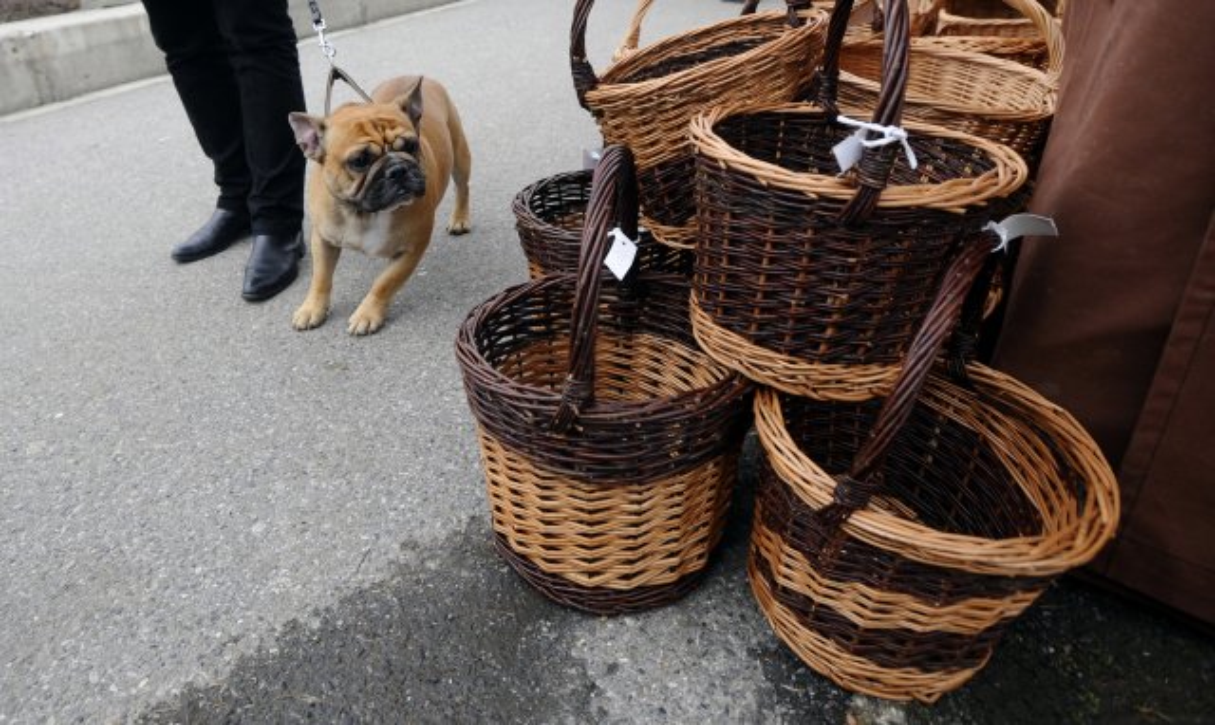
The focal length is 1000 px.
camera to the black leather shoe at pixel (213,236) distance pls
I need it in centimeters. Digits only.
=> 181.2
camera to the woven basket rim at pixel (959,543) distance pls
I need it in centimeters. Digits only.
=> 78.3
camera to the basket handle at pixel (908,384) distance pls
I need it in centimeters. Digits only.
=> 79.8
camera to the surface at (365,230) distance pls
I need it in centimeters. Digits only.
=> 152.0
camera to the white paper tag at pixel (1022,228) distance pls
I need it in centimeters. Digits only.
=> 87.1
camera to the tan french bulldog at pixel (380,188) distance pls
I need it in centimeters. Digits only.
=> 143.9
